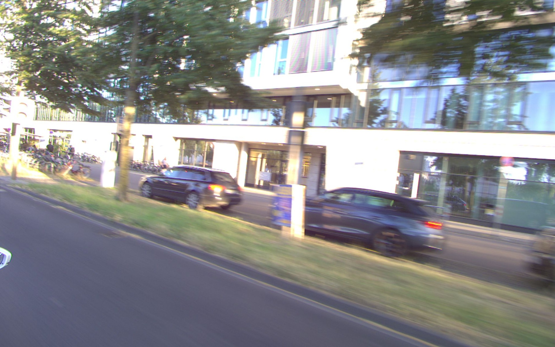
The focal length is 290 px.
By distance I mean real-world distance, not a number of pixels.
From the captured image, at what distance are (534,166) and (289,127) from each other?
47.7 ft

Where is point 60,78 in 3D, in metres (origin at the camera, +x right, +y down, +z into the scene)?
(-11.10, -5.02, 14.52)

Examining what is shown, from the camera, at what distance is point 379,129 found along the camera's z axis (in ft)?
57.9

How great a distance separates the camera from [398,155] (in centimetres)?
1705

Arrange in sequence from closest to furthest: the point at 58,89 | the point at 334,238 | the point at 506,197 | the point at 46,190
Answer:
the point at 334,238 → the point at 46,190 → the point at 58,89 → the point at 506,197

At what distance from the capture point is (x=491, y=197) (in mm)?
14835

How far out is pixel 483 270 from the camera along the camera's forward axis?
6475 millimetres

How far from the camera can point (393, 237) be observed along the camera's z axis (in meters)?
6.71

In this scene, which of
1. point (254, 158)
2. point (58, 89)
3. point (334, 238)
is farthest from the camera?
point (254, 158)

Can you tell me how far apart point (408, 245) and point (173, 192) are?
24.7ft

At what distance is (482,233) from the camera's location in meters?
12.2

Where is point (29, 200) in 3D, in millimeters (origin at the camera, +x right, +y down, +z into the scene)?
(-7021, 511, 8041)

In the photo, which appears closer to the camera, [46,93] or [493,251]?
[493,251]

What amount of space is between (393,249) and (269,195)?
12.7 meters

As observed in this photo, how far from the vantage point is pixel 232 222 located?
7448 mm

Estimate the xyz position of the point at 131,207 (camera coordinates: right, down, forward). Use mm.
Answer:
(-3958, 664, 7642)

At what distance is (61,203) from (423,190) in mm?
16778

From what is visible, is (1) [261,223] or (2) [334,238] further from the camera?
(1) [261,223]

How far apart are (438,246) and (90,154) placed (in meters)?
38.6

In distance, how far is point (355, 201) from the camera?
7.21m

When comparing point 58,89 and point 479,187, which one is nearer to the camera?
point 58,89

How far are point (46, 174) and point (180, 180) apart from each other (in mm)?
10210

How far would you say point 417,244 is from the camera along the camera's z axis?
6.20 m
